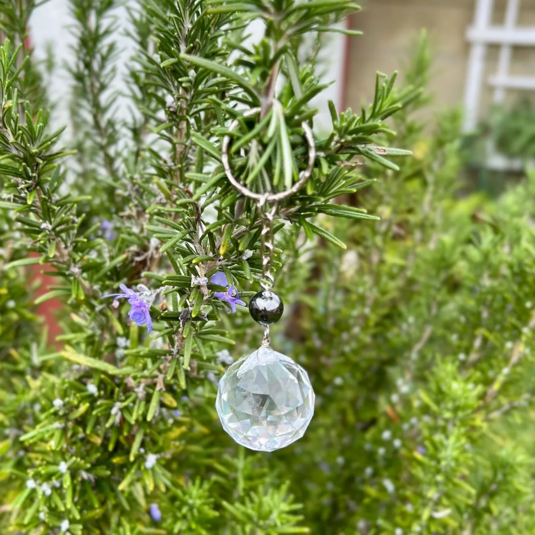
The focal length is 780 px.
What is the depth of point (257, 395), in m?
0.242
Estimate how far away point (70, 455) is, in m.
0.304
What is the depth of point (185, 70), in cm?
27.3
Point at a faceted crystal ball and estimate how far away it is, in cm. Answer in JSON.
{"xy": [265, 401], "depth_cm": 24.3}
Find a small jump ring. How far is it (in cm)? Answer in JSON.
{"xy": [271, 195], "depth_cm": 21.5}
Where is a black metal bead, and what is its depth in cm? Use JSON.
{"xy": [265, 307], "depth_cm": 23.6}
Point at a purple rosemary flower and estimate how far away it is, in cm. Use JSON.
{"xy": [137, 305], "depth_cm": 24.5}
